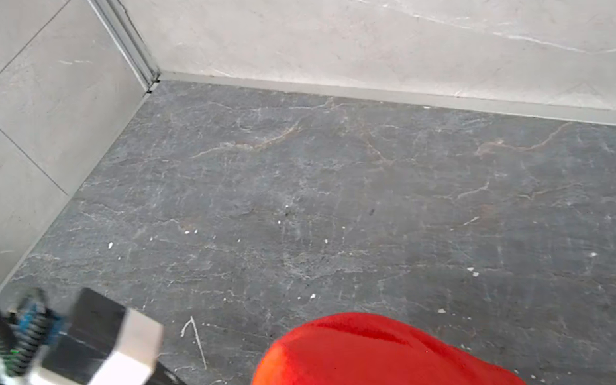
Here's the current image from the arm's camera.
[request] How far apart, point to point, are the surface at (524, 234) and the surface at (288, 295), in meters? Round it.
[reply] 0.26 meters
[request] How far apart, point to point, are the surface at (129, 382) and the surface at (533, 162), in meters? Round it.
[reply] 0.49 meters
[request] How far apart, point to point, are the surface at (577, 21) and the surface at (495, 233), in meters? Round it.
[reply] 0.23 meters
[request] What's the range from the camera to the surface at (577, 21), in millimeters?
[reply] 508 millimeters
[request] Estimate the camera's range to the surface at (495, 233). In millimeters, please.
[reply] 491 millimeters
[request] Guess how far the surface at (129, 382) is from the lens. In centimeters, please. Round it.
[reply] 20 centimeters
